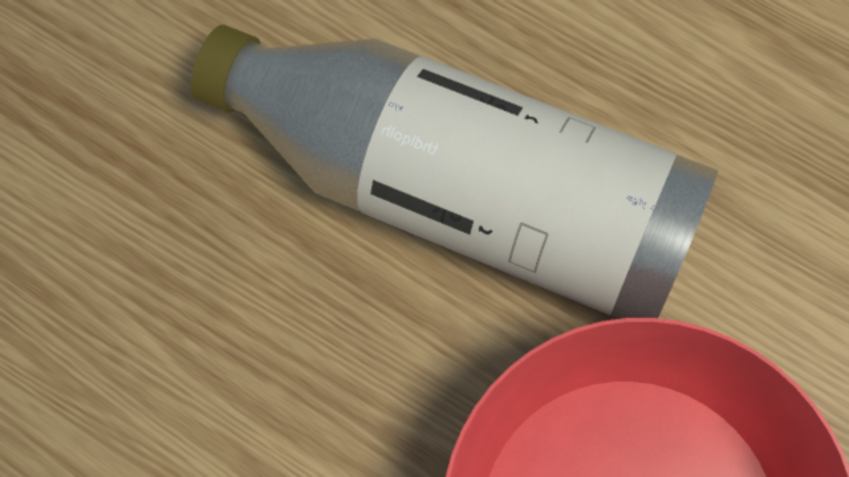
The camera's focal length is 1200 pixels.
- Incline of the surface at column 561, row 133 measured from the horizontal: 29°
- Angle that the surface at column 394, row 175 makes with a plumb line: 49°
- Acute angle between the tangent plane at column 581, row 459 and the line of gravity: 90°
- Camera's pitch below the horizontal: 74°
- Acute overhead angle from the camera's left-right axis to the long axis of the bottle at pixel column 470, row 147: 24°
